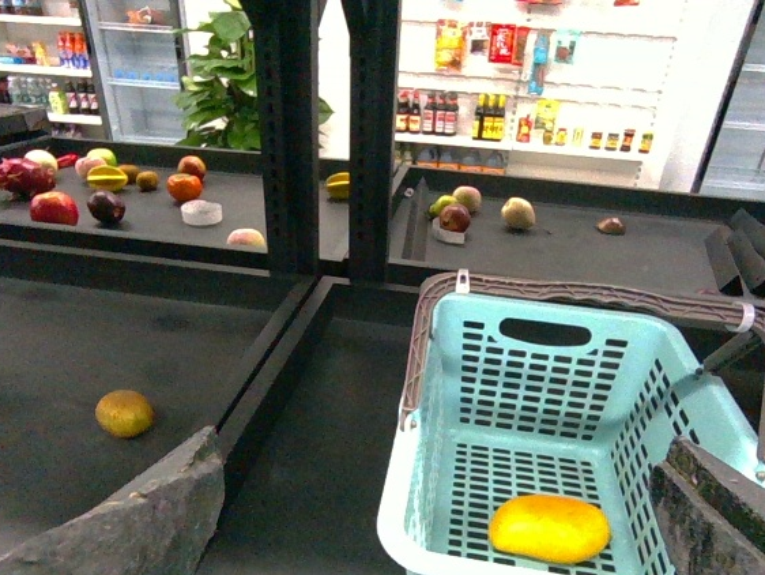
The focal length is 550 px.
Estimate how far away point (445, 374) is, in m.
0.671
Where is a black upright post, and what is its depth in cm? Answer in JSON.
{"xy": [287, 138], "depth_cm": 86.7}
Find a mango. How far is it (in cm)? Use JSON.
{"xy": [549, 530], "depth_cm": 51.9}
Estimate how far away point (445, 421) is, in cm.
70.0
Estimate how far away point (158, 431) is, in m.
0.699
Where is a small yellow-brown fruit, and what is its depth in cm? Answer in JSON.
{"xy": [123, 413], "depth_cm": 67.4}
